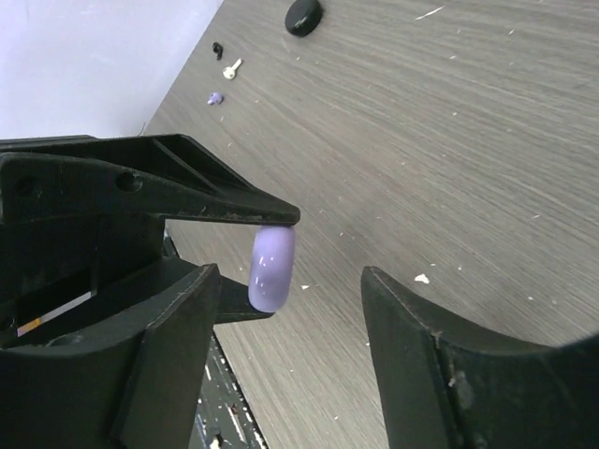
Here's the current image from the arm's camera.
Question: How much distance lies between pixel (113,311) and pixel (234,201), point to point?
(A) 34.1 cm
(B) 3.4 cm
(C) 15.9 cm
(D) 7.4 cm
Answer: (D)

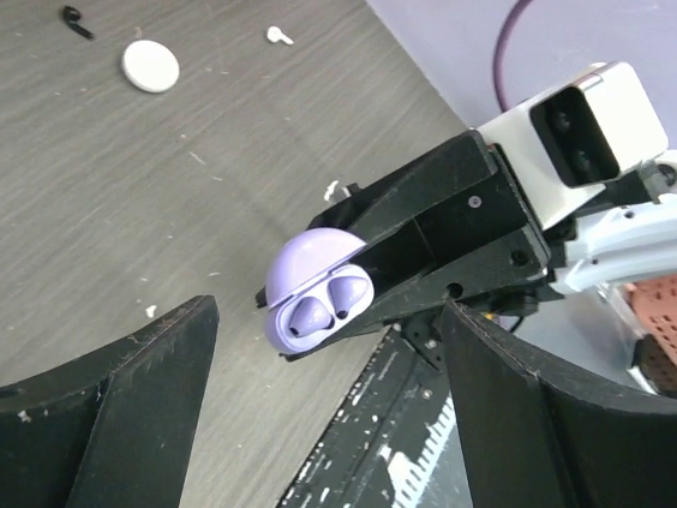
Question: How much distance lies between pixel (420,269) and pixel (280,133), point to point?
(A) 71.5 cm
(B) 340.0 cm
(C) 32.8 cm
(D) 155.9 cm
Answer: (C)

